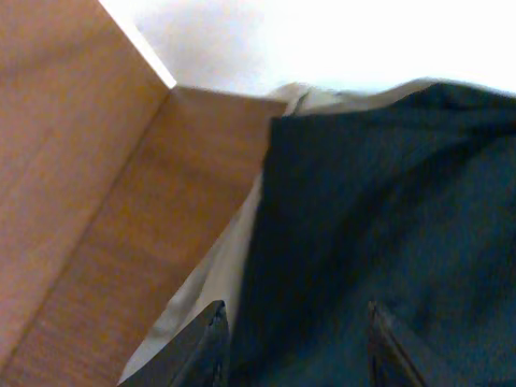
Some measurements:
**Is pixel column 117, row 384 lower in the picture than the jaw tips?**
yes

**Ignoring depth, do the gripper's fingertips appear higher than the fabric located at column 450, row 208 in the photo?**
no

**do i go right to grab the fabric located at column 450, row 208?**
yes

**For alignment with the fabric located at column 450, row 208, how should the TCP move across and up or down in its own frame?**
right 92 millimeters / down 29 millimeters

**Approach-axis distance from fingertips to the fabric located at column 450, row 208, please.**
approx. 116 millimeters

